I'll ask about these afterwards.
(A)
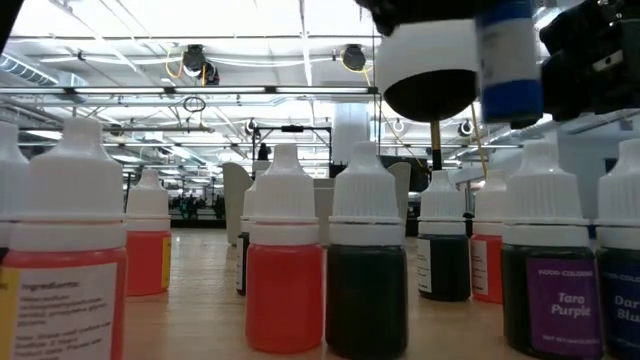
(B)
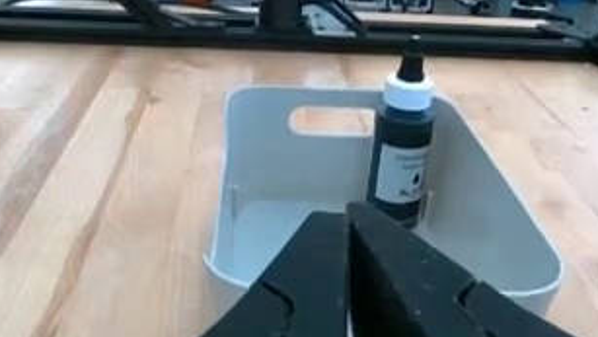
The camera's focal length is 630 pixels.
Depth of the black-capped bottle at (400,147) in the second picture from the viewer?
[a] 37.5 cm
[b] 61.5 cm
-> a
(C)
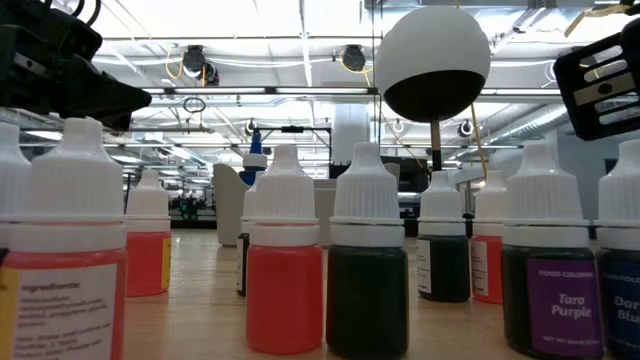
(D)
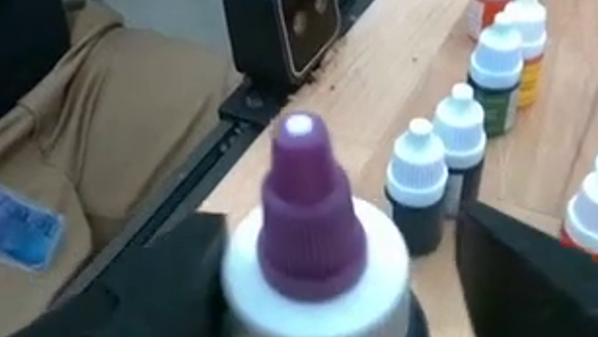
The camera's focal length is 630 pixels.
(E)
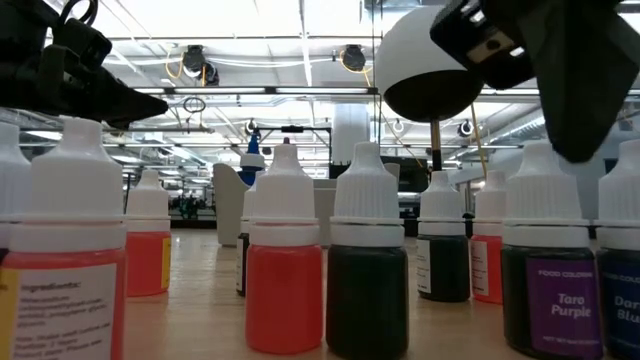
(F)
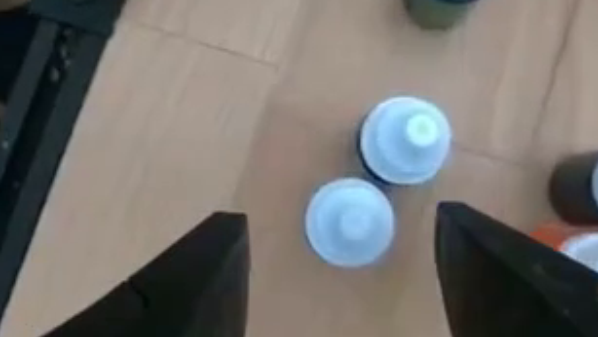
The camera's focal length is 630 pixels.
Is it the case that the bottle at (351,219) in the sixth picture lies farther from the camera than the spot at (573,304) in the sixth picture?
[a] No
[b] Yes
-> b
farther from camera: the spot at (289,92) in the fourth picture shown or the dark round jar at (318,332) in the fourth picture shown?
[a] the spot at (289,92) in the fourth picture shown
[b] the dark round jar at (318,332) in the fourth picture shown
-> a
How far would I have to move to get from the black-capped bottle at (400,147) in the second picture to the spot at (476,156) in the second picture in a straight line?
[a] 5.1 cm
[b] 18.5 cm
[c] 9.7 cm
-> a
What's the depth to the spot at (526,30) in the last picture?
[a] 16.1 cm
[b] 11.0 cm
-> a
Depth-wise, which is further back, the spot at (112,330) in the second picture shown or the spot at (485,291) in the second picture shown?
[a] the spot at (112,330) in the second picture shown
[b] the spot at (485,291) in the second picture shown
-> a
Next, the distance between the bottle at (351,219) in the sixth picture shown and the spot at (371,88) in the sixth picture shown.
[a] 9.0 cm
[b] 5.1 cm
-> b
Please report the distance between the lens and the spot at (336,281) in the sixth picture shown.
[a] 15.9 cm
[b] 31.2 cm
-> a
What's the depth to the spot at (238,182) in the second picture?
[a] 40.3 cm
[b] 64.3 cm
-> a
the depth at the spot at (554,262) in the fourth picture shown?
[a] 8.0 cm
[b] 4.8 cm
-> a
